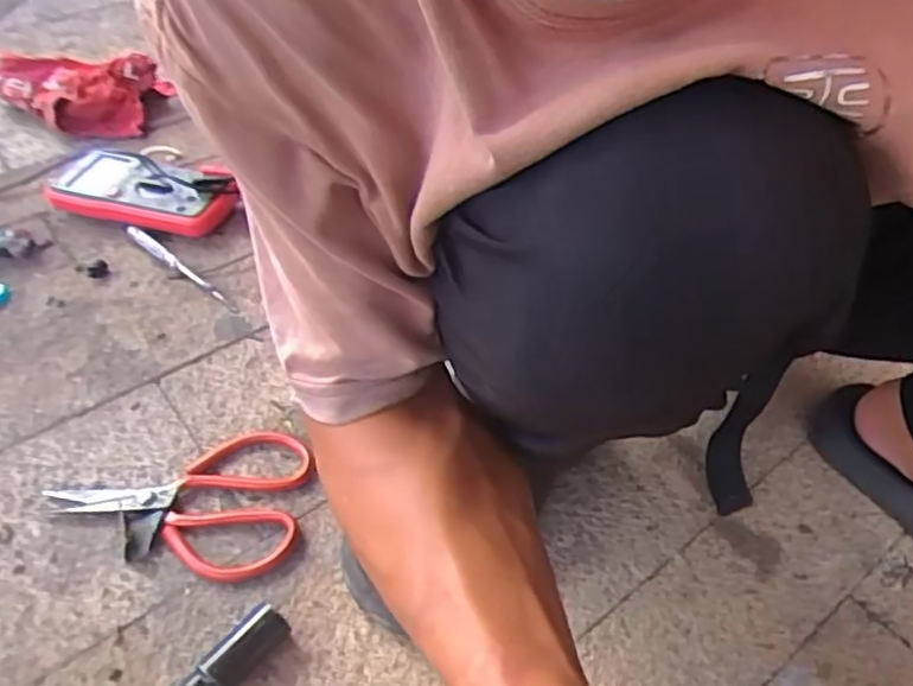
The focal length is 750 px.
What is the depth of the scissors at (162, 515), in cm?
57.2
